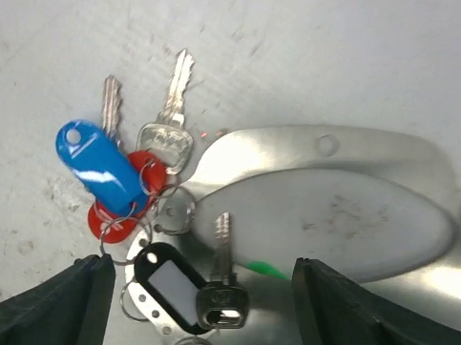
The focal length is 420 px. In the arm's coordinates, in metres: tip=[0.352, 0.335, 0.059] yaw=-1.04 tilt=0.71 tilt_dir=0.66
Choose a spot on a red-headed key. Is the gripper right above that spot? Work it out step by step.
Red-headed key: pixel (143, 160)
Going straight down, the gripper lands at: (213, 234)
Offset right in the image ≈ -0.032 m
Offset up in the image ≈ 0.035 m
Image right, in the arm's axes = (cos(yaw), sin(yaw)) = (cos(-1.04), sin(-1.04)) = (0.506, -0.862)
Image up, in the arm's axes = (-sin(yaw), cos(yaw)) = (0.862, 0.506)
Move = offset right × image right + offset up × image up = -0.032 × (0.506, -0.862) + 0.035 × (0.862, 0.506) = (0.014, 0.045) m
Goal = tip + move = (0.352, 0.335) + (0.014, 0.045) = (0.366, 0.380) m
Length of the move = √(0.014² + 0.045²) = 0.047 m
Lined up (within 0.02 m)? 0.047 ≥ 0.02, so no
